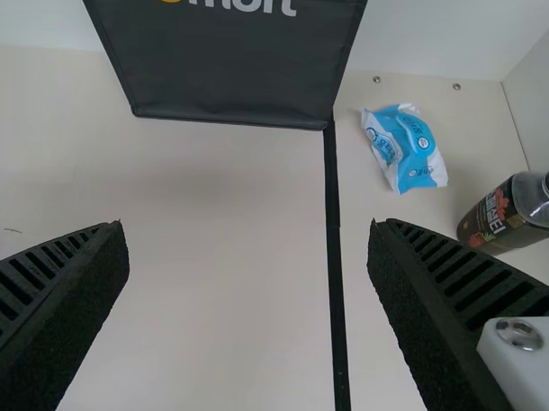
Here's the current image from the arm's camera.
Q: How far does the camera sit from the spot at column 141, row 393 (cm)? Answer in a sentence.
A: Along the camera's viewing axis, the spot at column 141, row 393 is 37.2 centimetres out.
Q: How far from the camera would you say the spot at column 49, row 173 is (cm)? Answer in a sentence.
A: Relative to the camera, the spot at column 49, row 173 sits at a depth of 47.6 centimetres.
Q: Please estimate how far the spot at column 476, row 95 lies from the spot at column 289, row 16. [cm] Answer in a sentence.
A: A straight line from the spot at column 476, row 95 to the spot at column 289, row 16 would be 39.3 centimetres long.
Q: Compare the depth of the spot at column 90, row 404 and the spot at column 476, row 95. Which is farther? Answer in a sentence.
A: Looking at the spot at column 90, row 404 and the spot at column 476, row 95, the one further back is the spot at column 476, row 95.
